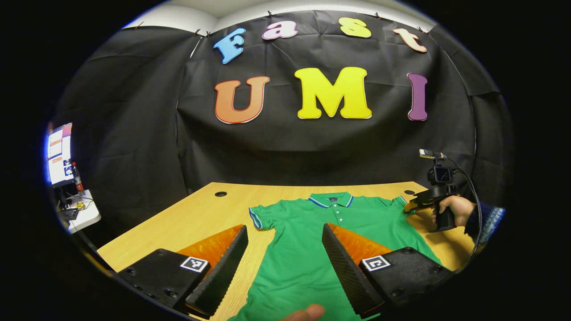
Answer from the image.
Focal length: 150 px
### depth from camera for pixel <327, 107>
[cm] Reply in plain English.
The distance from the camera to pixel <327, 107> is 56.1 centimeters.

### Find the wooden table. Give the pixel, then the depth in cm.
<200, 214>, 36.9 centimeters

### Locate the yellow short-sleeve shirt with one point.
I can't see the yellow short-sleeve shirt here.

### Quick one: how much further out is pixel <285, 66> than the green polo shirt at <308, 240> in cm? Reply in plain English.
Depth-wise, pixel <285, 66> exceeds the green polo shirt at <308, 240> by 28.8 centimeters.

